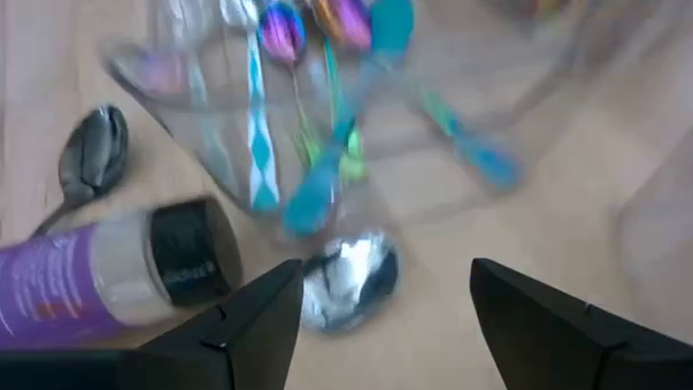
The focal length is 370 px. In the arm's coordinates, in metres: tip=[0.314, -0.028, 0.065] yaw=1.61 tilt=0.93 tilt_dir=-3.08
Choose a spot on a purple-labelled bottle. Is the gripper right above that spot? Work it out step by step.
Purple-labelled bottle: at (90, 276)
Spot straight below the gripper: (379, 330)
Error right in the picture ~ -0.107 m
Error up in the picture ~ 0.008 m
Picture right, in the arm's axes = (cos(yaw), sin(yaw)) = (cos(1.61), sin(1.61)) = (-0.039, 0.999)
Picture up, in the arm's axes = (-sin(yaw), cos(yaw)) = (-0.999, -0.039)
Move = error right * picture right + error up * picture up = -0.107 * (-0.039, 0.999) + 0.008 * (-0.999, -0.039) = (-0.004, -0.107) m
Target = tip + move = (0.314, -0.028) + (-0.004, -0.107) = (0.310, -0.135) m
Distance to move = sqrt((-0.004)**2 + (-0.107)**2) = 0.107 m
Lined up (within 0.02 m)? 0.107 >= 0.02, so no
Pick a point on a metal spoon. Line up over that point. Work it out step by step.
Metal spoon: at (348, 280)
Spot straight below the gripper: (379, 330)
Error right in the picture ~ -0.013 m
Error up in the picture ~ 0.022 m
Picture right, in the arm's axes = (cos(yaw), sin(yaw)) = (cos(1.61), sin(1.61)) = (-0.039, 0.999)
Picture up, in the arm's axes = (-sin(yaw), cos(yaw)) = (-0.999, -0.039)
Move = error right * picture right + error up * picture up = -0.013 * (-0.039, 0.999) + 0.022 * (-0.999, -0.039) = (-0.021, -0.014) m
Target = tip + move = (0.314, -0.028) + (-0.021, -0.014) = (0.293, -0.042) m
Distance to move = sqrt((-0.021)**2 + (-0.014)**2) = 0.025 m
Lined up to begin with (within 0.02 m)? 0.025 >= 0.02, so no
